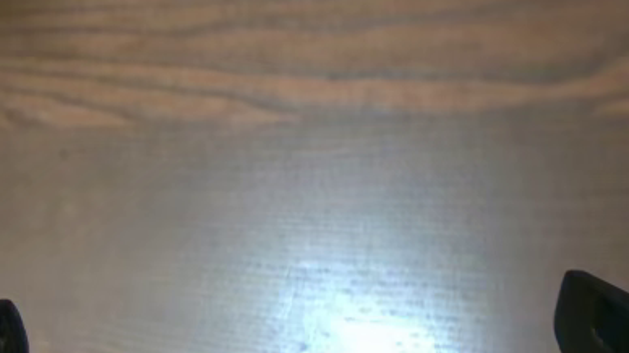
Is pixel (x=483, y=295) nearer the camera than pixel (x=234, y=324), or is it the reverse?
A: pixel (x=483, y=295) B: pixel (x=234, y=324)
A
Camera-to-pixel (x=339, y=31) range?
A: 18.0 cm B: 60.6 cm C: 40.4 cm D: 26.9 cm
D
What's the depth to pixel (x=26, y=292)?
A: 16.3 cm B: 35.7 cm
B
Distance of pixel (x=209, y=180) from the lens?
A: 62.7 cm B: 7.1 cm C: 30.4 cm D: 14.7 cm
C
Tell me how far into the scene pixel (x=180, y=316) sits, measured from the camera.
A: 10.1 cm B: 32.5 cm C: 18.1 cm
B
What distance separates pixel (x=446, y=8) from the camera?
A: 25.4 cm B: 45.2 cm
A
